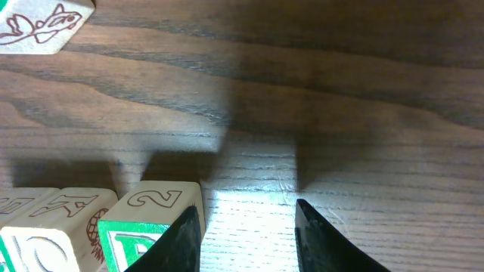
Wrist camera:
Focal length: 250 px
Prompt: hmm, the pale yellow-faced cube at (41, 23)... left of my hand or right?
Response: Left.

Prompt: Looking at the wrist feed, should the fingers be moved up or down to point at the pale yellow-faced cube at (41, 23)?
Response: Up.

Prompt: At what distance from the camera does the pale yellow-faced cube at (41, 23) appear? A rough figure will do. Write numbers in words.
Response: Eight centimetres.

